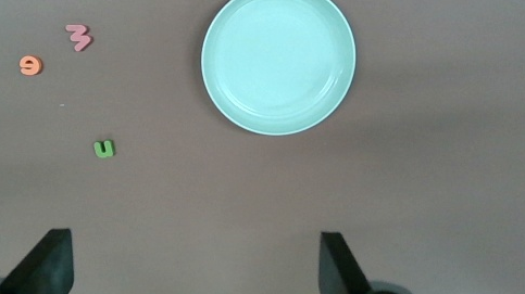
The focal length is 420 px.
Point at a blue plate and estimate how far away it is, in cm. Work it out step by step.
Position in the image: (279, 46)
Edge pixels: (201, 59), (354, 59)
Apparent span = 354 - 201 = 153 px
Actual span: about 19.8 cm
Depth = focal length * actual span / apparent span = 420 * 19.8 / 153 = 54.4 cm
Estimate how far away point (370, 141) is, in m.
0.60
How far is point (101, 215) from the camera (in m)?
0.61
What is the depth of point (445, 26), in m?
0.56
